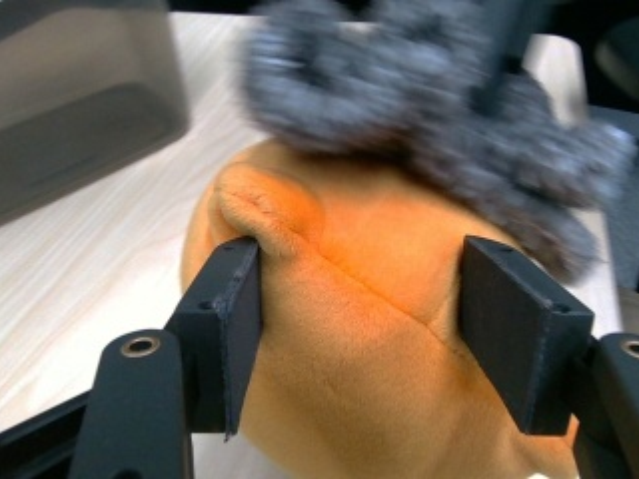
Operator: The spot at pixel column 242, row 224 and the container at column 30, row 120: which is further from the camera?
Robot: That's the container at column 30, row 120.
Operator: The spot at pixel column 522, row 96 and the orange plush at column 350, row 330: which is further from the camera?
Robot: That's the spot at pixel column 522, row 96.
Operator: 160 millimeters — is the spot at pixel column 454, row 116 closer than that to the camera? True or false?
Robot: True
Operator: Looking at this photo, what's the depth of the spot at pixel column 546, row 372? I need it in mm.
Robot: Approximately 69 millimeters.
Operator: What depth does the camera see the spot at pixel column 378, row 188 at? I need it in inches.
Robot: 4.0 inches, roughly.
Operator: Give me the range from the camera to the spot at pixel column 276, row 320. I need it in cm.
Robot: Roughly 9.4 centimeters from the viewpoint.
